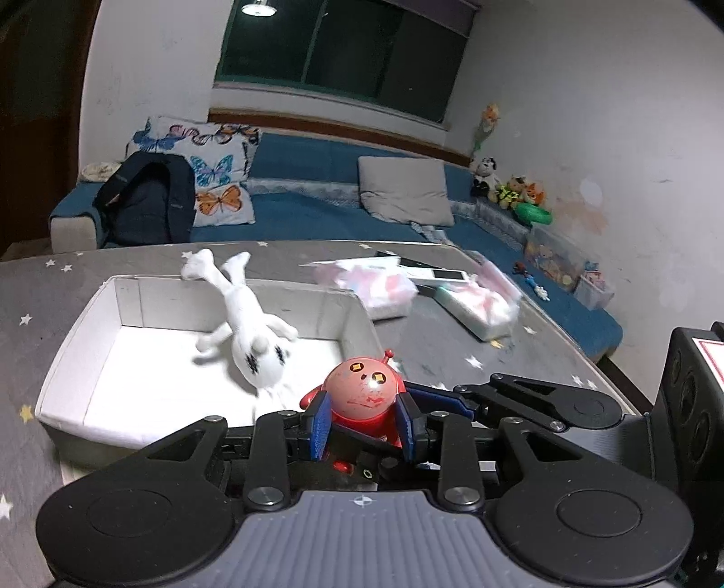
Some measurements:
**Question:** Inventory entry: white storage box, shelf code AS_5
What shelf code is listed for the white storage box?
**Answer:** The shelf code listed for the white storage box is AS_5.

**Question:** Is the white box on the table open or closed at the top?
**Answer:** The white box is open at the top.

**Question:** What's the depth of the white plush rabbit at (x=247, y=326) in this frame?
**Answer:** Somewhere near 304 mm.

**Question:** When you look at this photo, can you tell me which of the two, the blue sofa at (x=317, y=213) or the grey star-patterned table at (x=453, y=348), is positioned farther away from the camera that took it?
**Answer:** My answer is the blue sofa.

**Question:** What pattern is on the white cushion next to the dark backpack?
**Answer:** Colourful butterflies

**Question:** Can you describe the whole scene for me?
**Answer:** A black gripper holds a round red toy with a face above a grey table decorated with stars. A white box with a white plush toy on it sits on the table, along with some pink and white packages. Behind the table are a blue corner sofa with cushions and a backpack, some soft toys and a dark window.

**Question:** Distance of the point at (x=439, y=274) from the lens?
**Answer:** Estimated at 555 mm.

